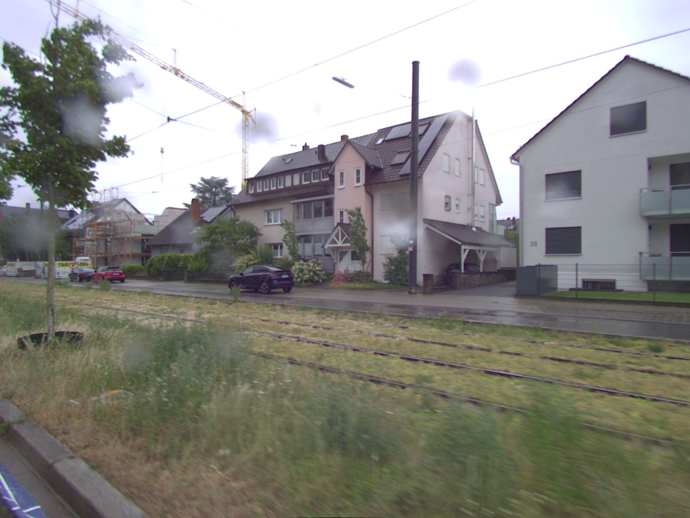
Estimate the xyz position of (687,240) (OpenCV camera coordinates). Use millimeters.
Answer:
(15896, -832, 20261)

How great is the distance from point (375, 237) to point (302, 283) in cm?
595

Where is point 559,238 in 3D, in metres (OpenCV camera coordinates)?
(11.18, -1.02, 22.55)

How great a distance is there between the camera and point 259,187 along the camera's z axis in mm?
38607

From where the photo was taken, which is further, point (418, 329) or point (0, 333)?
point (418, 329)

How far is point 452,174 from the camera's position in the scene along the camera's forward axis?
99.6 ft

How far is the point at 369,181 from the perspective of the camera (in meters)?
29.2

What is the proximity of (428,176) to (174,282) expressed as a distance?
81.2ft

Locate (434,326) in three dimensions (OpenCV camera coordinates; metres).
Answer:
(2.24, 1.63, 10.75)

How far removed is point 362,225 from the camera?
25544mm

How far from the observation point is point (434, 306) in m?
16.7

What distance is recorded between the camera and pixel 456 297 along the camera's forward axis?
20.0 metres

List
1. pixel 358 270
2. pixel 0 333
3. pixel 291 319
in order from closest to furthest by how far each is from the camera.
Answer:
pixel 0 333 < pixel 291 319 < pixel 358 270

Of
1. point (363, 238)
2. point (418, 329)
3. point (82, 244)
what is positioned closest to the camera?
point (418, 329)

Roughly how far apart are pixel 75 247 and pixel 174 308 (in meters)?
59.6

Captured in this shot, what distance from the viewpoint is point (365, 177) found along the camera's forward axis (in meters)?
29.3

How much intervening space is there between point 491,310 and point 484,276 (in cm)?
1218

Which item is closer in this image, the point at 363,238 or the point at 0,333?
the point at 0,333

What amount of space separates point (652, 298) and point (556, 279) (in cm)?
592

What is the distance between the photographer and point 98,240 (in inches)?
2111

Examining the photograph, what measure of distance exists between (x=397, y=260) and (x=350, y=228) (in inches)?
190

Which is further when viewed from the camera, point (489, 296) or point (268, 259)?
point (268, 259)

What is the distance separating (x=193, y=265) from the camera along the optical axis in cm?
3634
